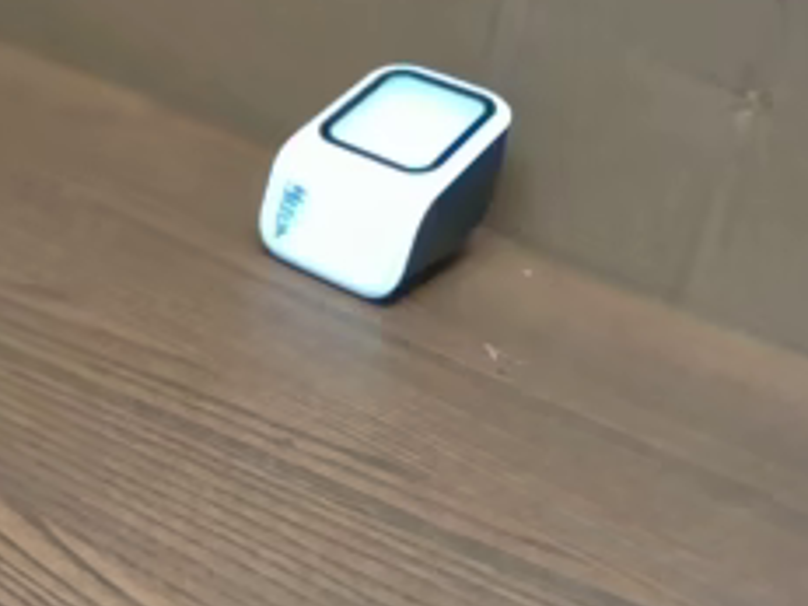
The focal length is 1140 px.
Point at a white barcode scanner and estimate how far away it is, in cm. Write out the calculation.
Location: (383, 173)
Endpoints: (297, 131), (476, 220)
Span in the image = √((476 − 297)² + (220 − 131)²) = 200 px
Actual span ≈ 10.6 cm
Depth = focal length × actual span / span in the image = 1140 × 10.6 / 200 = 60.4 cm
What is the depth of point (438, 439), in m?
0.473
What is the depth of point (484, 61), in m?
0.670
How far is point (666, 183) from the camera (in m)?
0.625
